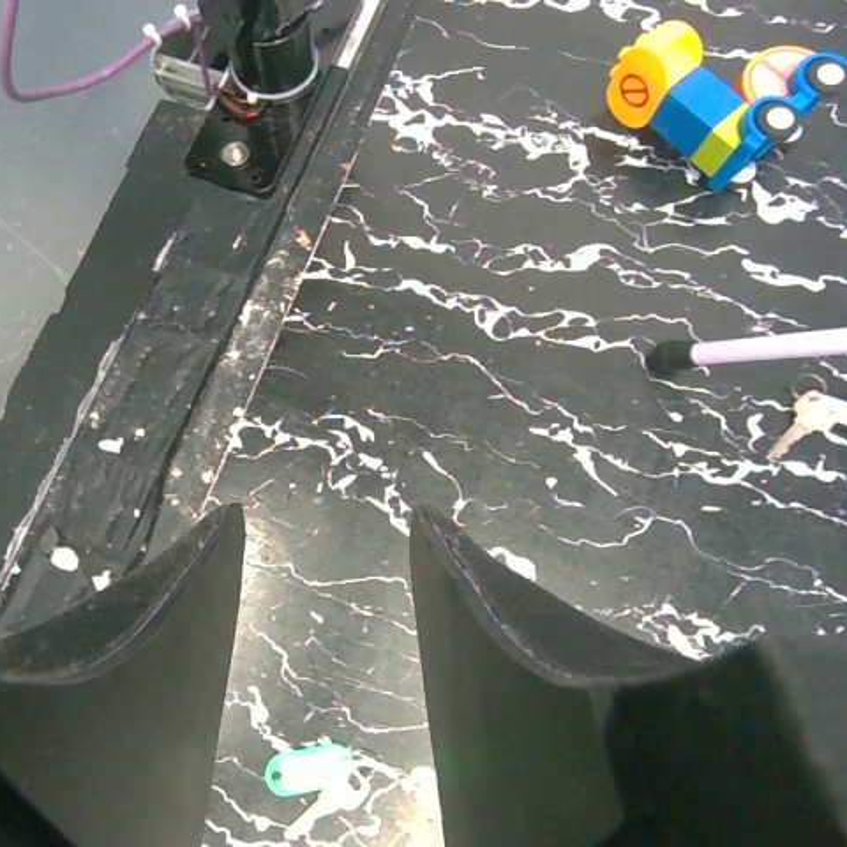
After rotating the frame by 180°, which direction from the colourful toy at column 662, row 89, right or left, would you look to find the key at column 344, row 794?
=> right
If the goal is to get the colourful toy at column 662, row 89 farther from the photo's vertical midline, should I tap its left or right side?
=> left
